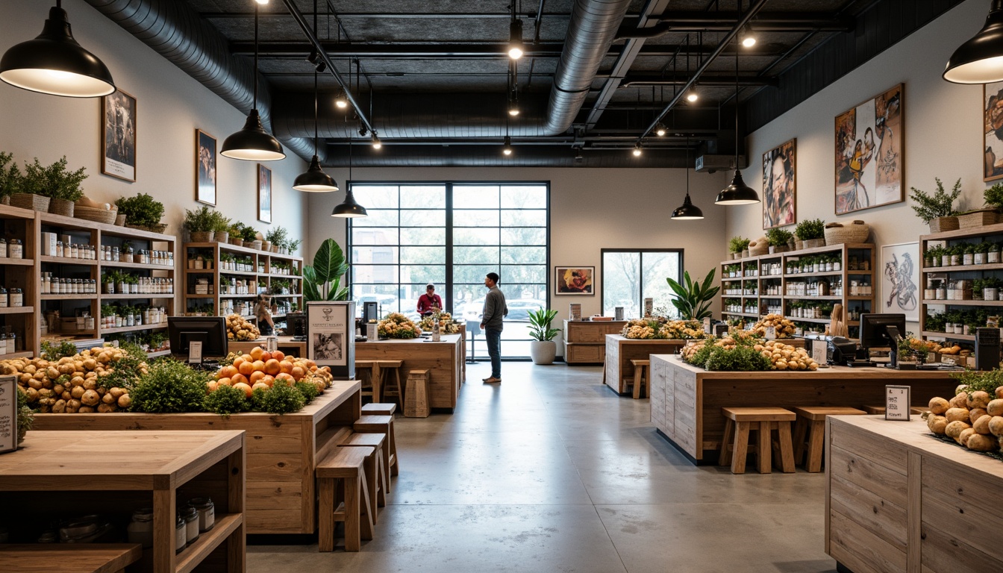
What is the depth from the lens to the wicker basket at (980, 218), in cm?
539.6
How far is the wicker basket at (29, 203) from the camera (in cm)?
455.9
